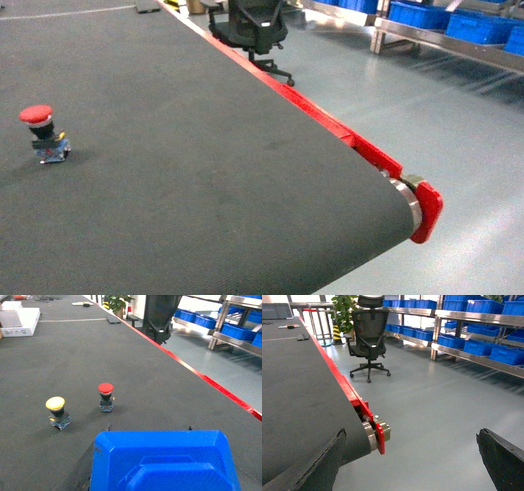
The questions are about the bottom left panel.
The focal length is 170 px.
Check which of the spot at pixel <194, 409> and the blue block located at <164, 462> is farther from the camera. The spot at pixel <194, 409>
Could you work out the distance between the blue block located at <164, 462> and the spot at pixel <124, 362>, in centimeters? 70.0 centimeters
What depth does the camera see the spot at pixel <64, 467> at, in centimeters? 33.4 centimeters
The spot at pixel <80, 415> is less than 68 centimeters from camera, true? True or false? True
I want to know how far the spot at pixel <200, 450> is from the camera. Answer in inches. 2.6 inches
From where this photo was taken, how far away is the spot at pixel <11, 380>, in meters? 0.569 meters
